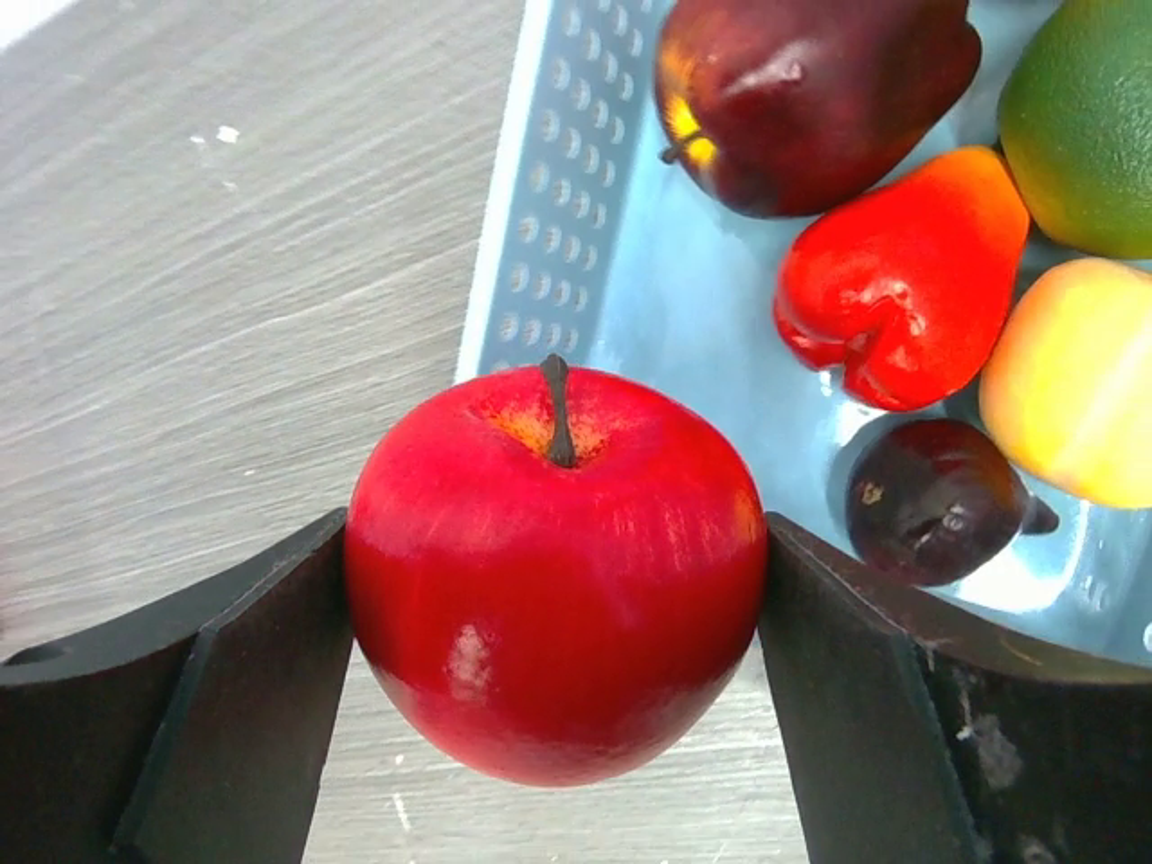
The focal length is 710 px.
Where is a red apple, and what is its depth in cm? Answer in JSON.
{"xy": [558, 535], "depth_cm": 10.2}
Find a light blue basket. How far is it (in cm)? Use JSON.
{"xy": [609, 265], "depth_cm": 26.8}
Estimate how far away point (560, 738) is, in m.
0.105
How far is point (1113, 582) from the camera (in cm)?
22.2
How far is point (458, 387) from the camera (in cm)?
13.4
